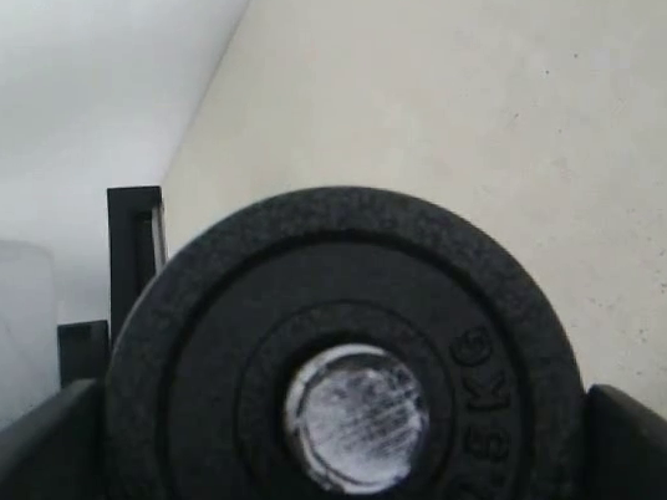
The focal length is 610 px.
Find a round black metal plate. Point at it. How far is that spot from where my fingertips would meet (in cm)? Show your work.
Where the fingertips would meet: pixel (346, 424), depth ≈ 12.0 cm
Round black metal plate: pixel (307, 271), depth ≈ 9.3 cm
Ahead = object depth − fingertip depth = 9.3 − 12.0 = -2.7 cm
Right of the fingertips ≈ -0.6 cm
Down from the fingertips ≈ -3.0 cm
Total distance = √(ahead² + right² + down²) = √((-2.7)² + (-0.6)² + (-3.0)²) = 4.1 cm
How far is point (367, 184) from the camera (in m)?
0.463
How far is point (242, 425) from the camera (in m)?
0.086
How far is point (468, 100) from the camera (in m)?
0.403
